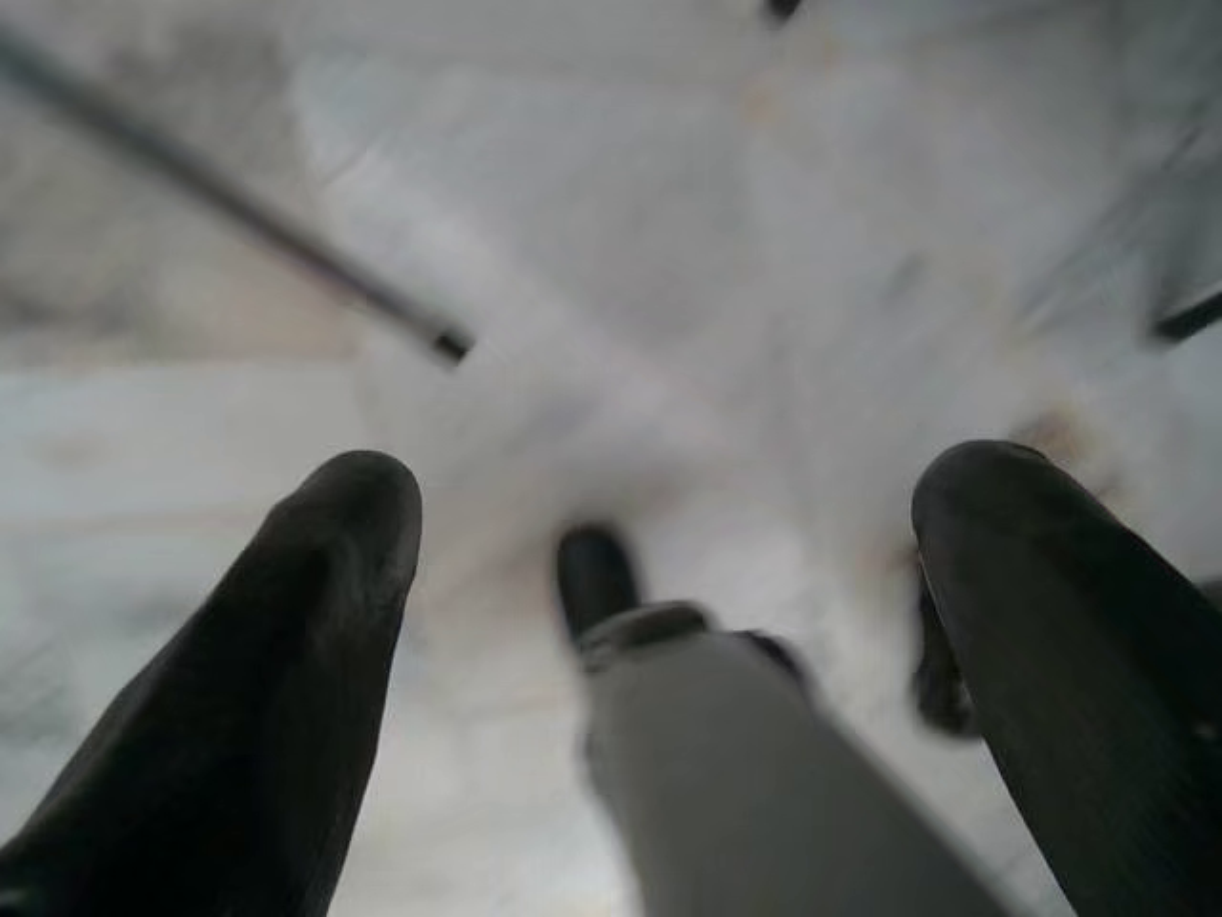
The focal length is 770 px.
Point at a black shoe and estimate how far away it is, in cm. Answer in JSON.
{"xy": [596, 581], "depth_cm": 55.4}
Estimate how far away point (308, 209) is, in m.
0.540
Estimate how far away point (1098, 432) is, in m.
0.622
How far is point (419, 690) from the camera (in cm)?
58.1
